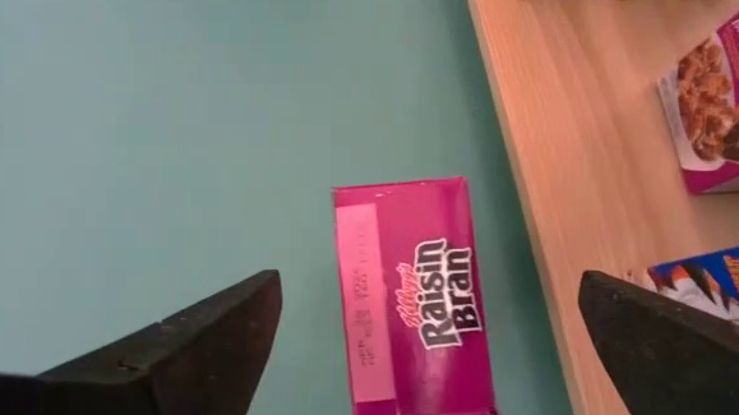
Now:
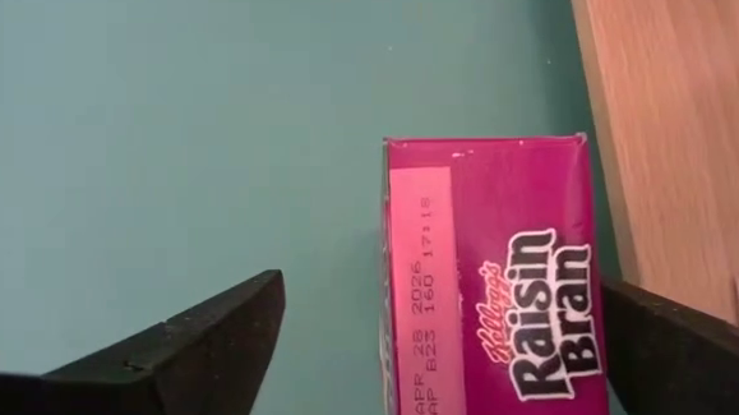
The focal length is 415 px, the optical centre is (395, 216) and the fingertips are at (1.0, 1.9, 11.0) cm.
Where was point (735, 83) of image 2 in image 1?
[611, 123]
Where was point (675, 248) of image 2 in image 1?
[575, 251]
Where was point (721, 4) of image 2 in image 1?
[596, 64]
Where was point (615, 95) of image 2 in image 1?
[521, 136]
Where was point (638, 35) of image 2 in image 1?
[535, 91]
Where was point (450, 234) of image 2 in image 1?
[377, 247]
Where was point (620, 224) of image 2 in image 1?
[532, 231]
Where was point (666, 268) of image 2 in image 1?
[569, 268]
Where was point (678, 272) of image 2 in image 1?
[578, 270]
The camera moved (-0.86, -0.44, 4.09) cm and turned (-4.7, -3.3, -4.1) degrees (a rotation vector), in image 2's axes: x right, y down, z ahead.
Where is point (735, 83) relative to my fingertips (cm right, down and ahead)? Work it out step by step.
Match in image 1: (611, 123)
Lens distortion: small
With the camera's turn undone = (611, 123) rotated by (4.7, 3.3, 4.1) degrees = (655, 100)
Disparity in x = 655 - 735 = -80 px
Pixels from centre = 655 - 395 = 260 px
Depth = (focal length × move right - pixels from centre × move ahead) / disparity = (415 × (-0.86) - 260 × 4.09) / (-80) = (-356.9 - 1063.4) / (-80) = -1420.3 / (-80) = 17.8 cm
Right of the camera ≈ 14.8 cm
Down from the camera ≈ -5.8 cm
Offset = (right, down, depth) - fingertips = (14.8, -5.8, 17.8) - (1.0, 1.9, 11.0) = (13.8, -7.7, 6.8) cm
Would closing now pinch that exact spot? no
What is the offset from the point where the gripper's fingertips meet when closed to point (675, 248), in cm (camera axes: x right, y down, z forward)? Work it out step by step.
Match in image 1: (575, 251)
Lens distortion: small
With the camera's turn undone = (575, 251) rotated by (4.7, 3.3, 4.1) degrees = (601, 231)
Disparity in x = 601 - 675 = -74 px
Pixels from centre = 601 - 395 = 206 px
Depth = (focal length × move right - pixels from centre × move ahead) / disparity = (415 × (-0.86) - 206 × 4.09) / (-74) = (-356.9 - 842.54) / (-74) = -1199.44 / (-74) = 16.2 cm
Right of the camera ≈ 11.1 cm
Down from the camera ≈ 1.3 cm
Offset = (right, down, depth) - fingertips = (11.1, 1.3, 16.2) - (1.0, 1.9, 11.0) = (10.1, -0.6, 5.2) cm
Would closing now pinch that exact spot? no
